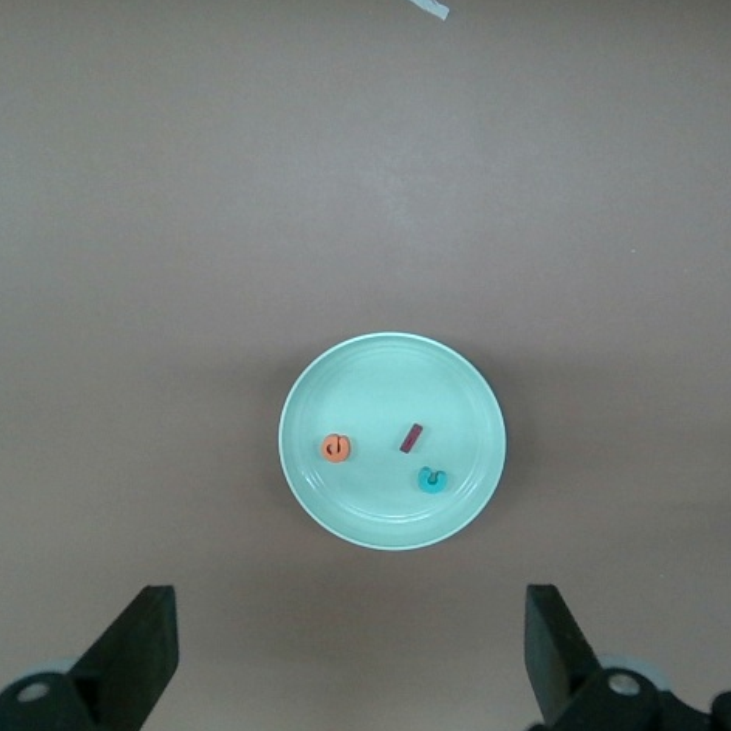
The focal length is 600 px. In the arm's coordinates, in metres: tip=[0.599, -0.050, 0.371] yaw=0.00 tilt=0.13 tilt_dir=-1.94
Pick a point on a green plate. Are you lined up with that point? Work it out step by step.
Green plate: pixel (355, 519)
Going straight down, the gripper lands at: (398, 354)
Offset right in the picture ≈ -0.042 m
Offset up in the picture ≈ -0.153 m
Picture right, in the arm's axes = (cos(yaw), sin(yaw)) = (cos(0.00), sin(0.00)) = (1.000, 0.000)
Picture up, in the arm's axes = (-sin(yaw), cos(yaw)) = (0.000, 1.000)
Move = offset right * picture right + offset up * picture up = -0.042 * (1.000, 0.000) + (-0.153) * (0.000, 1.000) = (-0.042, -0.153) m
New position = tip + move = (0.599, -0.050) + (-0.042, -0.153) = (0.557, -0.203) m
Distance to move = sqrt((-0.042)^2 + (-0.153)^2) = 0.159 m
Lined up (within 0.02 m)? 0.159 >= 0.02, so no
